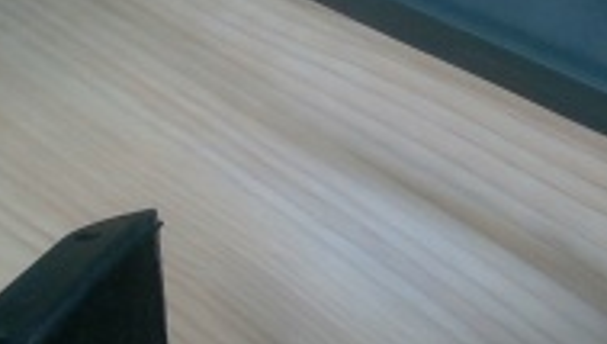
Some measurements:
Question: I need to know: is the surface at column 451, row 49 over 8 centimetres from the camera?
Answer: Yes

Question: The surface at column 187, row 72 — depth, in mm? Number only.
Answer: 199

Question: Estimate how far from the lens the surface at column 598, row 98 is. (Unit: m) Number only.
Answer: 0.164

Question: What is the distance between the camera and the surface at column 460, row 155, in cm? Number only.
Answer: 17.1

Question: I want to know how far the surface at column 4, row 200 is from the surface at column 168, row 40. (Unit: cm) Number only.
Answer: 6.4

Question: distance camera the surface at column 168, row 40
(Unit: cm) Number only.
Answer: 20.8

